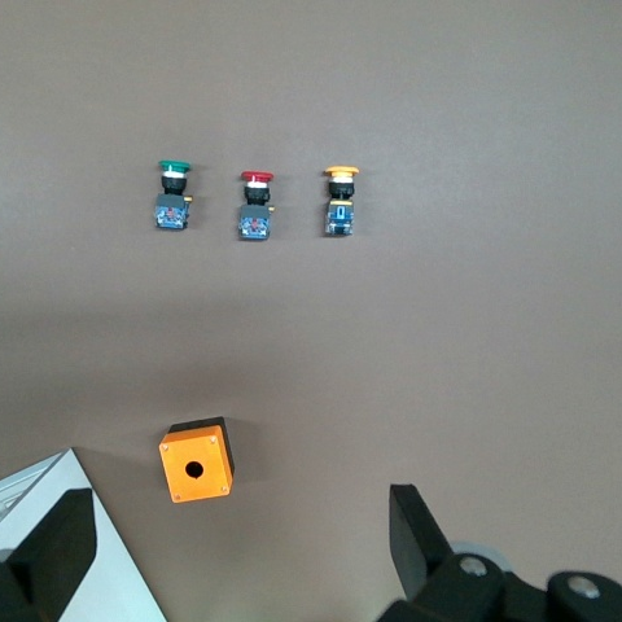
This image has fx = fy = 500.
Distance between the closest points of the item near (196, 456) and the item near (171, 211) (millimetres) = 243 mm
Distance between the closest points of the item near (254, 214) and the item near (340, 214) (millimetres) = 61 mm
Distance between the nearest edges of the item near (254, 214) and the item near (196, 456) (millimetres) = 228 mm
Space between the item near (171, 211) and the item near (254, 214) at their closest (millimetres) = 57 mm
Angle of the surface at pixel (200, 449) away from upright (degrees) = 86 degrees
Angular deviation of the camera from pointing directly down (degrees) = 10 degrees
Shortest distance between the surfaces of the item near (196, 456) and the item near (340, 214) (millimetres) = 265 mm
